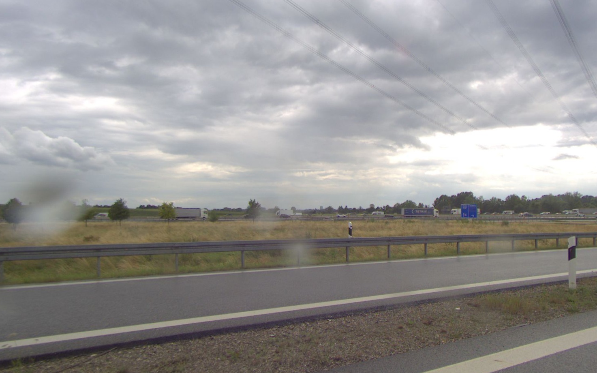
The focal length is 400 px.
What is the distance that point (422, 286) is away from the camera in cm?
764

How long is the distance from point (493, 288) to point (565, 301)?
3.81 ft

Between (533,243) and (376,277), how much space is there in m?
15.0

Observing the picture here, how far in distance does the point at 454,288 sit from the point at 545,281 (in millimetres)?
2263

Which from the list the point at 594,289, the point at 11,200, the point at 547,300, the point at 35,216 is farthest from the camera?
the point at 11,200

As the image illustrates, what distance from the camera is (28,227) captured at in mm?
70540

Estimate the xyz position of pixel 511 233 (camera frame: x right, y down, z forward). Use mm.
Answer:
(10447, 2202, 19174)

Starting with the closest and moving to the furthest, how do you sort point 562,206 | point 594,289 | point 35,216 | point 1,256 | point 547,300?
point 547,300, point 594,289, point 562,206, point 1,256, point 35,216

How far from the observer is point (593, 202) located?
772 centimetres

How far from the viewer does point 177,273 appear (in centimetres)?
1017

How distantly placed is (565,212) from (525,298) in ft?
8.36

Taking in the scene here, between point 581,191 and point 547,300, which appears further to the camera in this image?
point 581,191

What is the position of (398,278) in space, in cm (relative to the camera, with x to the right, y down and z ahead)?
(225, 199, 881)

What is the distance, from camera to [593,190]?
766 centimetres

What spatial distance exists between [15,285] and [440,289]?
29.2 ft

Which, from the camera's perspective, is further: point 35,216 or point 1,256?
point 35,216

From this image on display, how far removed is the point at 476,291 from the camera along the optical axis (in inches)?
277

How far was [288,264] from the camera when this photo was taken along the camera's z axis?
11.8m

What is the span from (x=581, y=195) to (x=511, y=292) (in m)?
2.66

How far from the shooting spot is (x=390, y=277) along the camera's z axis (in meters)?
8.89

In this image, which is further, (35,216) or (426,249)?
(35,216)

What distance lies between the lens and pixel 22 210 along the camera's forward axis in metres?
74.3

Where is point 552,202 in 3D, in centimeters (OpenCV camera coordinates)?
(524, 33, 808)
